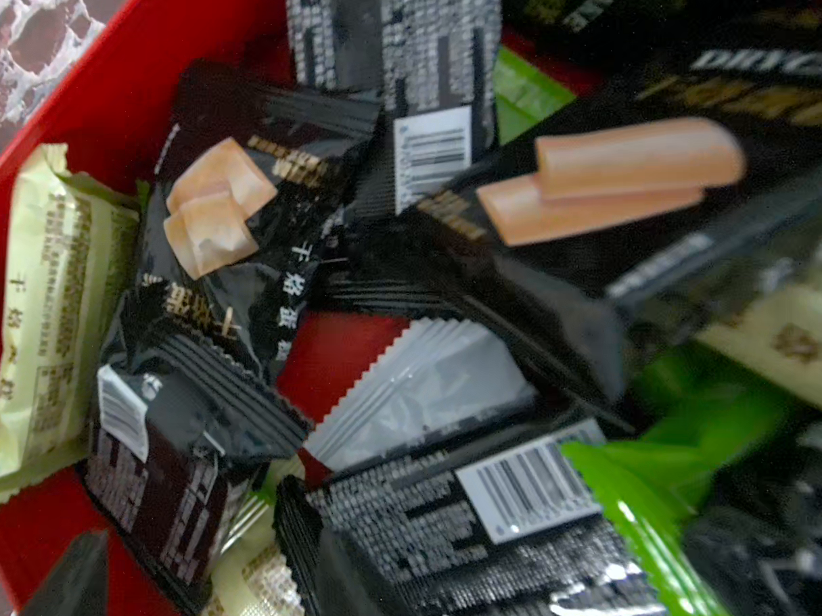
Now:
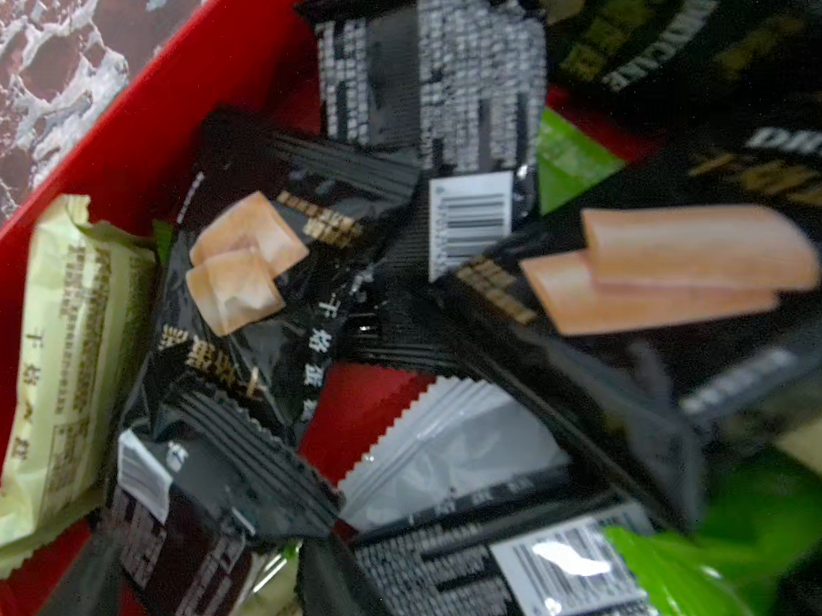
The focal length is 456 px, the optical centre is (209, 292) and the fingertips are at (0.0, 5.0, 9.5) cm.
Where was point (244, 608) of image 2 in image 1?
[227, 551]
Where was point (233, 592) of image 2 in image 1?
[212, 524]
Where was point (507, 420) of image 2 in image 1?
[477, 358]
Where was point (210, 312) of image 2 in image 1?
[185, 256]
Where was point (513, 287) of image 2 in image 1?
[468, 211]
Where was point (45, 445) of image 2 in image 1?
[29, 385]
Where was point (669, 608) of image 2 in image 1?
[620, 512]
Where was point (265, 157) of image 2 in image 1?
[236, 105]
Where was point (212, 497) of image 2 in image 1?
[186, 426]
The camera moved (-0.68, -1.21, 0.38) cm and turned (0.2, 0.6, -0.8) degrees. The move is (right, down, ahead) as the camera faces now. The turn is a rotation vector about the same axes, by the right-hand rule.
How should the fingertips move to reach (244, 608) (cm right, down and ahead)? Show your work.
Same point in image 1: (227, 551)
Lens distortion: small
Without the rotation = (227, 551) rotated by (-0.2, -0.6, 0.8) degrees = (219, 553)
Shift in y = 553 - 608 = -55 px
Pixels from centre = 553 - 292 = 261 px
Depth = (focal length * move down - pixels from centre * move ahead) / shift = (456 * (-1.21) - 261 * 0.38) / (-55) = (-551.76 - 99.18) / (-55) = -650.94 / (-55) = 11.8 cm
Right of the camera ~ 0.9 cm
Down from the camera ~ 7.7 cm
From the fingertips = (right, down, depth) - fingertips = (0.9, 7.7, 11.8) - (0.0, 5.0, 9.5) = (0.9, 2.7, 2.3) cm
Between the fingers? no
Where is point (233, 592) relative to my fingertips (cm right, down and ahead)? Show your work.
Same point in image 1: (212, 524)
Lens distortion: small
Without the rotation = (212, 524) rotated by (-0.2, -0.6, 0.8) degrees = (204, 526)
Shift in y = 526 - 592 = -66 px
Pixels from centre = 526 - 292 = 234 px
Depth = (focal length * move down - pixels from centre * move ahead) / shift = (456 * (-1.21) - 234 * 0.38) / (-66) = (-551.76 - 88.92) / (-66) = -640.68 / (-66) = 9.7 cm
Right of the camera ~ 0.5 cm
Down from the camera ~ 6.0 cm
From the fingertips = (right, down, depth) - fingertips = (0.5, 6.0, 9.7) - (0.0, 5.0, 9.5) = (0.5, 1.0, 0.2) cm
Between the fingers? yes
